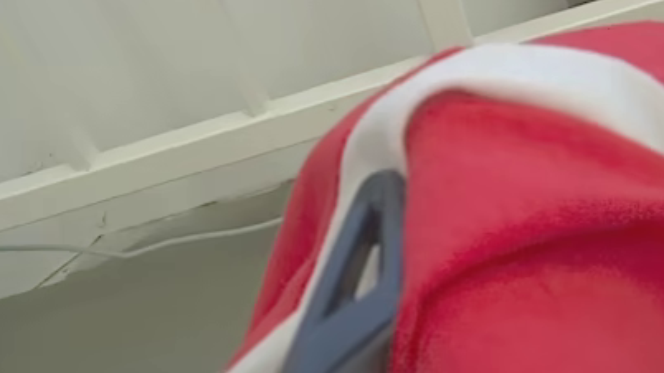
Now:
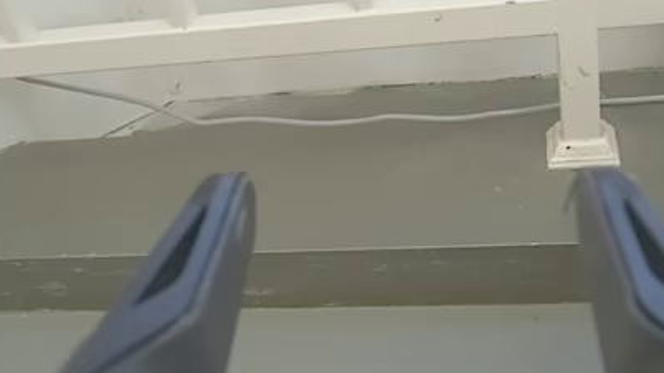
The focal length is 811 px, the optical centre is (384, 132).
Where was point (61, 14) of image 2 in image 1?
out of view
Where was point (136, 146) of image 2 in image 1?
[70, 290]
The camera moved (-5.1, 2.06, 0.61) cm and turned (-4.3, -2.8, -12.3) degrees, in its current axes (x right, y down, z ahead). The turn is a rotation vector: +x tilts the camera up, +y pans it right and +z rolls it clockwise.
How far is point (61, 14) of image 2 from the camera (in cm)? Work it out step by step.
Match in image 1: out of view, so can't triangulate
Depth ≈ 106.1 cm
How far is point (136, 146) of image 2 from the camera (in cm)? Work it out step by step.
Match in image 1: (70, 290)
Lens distortion: small
Corrected for the turn = (70, 290) rotated by (4.3, 2.8, 12.3) degrees = (98, 162)
Parallax in x = 98 − 136 = -38 px
Pixels from centre = 98 − 384 = -286 px
Depth = (focal length × move right − pixels from centre × move ahead) ÷ parallax = (811 × (-5.1) − (-286) × 0.61) ÷ (-38) = (-4136.1 − (-174.46)) ÷ (-38) = -3961.64 ÷ (-38) = 104.3 cm
